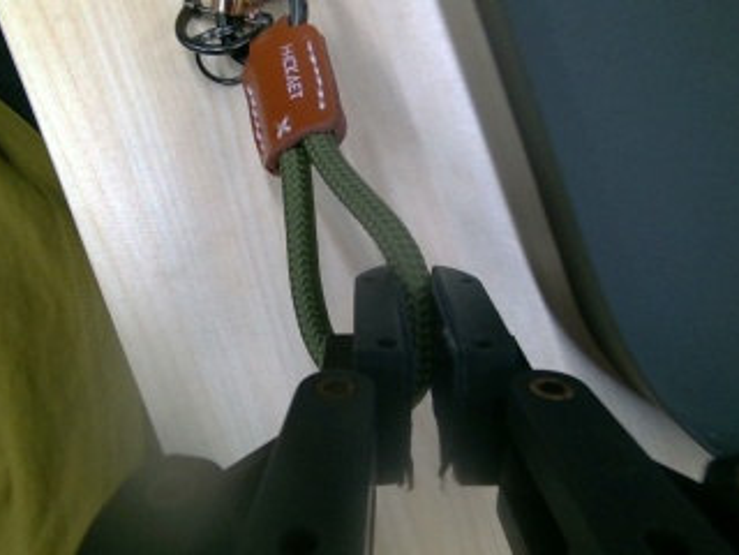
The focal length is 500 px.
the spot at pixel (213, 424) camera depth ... 16 cm.
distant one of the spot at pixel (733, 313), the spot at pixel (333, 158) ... The spot at pixel (733, 313).
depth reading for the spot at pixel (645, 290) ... 14 cm.
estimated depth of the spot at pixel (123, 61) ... 15 cm.
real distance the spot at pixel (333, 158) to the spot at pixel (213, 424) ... 10 cm.
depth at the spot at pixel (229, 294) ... 15 cm.
